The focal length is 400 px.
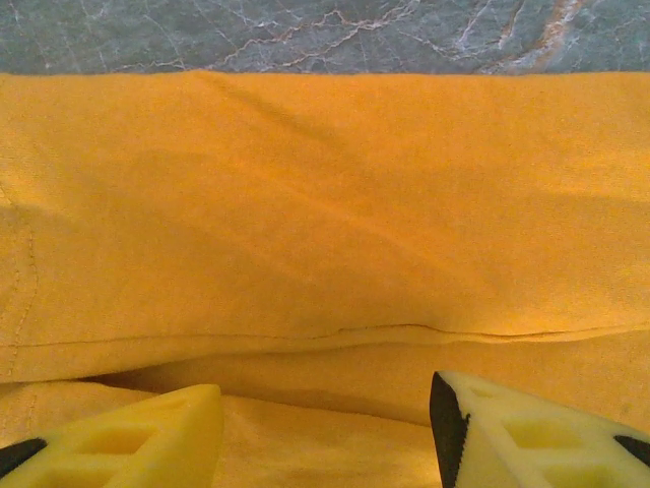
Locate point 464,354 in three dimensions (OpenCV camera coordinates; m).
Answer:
(0.047, 0.035, 0.129)

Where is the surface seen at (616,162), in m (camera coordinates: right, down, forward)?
(0.091, -0.025, 0.121)

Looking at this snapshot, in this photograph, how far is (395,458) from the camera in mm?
128

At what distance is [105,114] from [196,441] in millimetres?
97

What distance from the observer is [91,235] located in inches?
4.78

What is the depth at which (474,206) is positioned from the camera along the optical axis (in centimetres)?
12.0

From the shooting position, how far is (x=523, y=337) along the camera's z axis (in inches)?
4.87

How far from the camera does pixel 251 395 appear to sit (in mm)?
128

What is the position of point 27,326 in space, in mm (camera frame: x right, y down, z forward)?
(-90, 25, 121)

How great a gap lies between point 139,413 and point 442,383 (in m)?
0.061

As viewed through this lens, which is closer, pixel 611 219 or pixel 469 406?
pixel 469 406

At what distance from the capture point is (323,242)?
117 millimetres

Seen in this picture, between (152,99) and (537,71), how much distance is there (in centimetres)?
12.4

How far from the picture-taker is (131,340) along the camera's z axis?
123mm

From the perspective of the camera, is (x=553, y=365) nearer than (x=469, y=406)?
No

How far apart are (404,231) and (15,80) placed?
0.430 ft

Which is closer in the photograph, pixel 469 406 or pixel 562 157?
pixel 469 406

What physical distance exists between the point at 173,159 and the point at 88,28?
0.063 meters

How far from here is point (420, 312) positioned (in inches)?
4.78

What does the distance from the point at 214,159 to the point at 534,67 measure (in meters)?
0.108

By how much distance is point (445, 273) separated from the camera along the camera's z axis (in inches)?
4.72
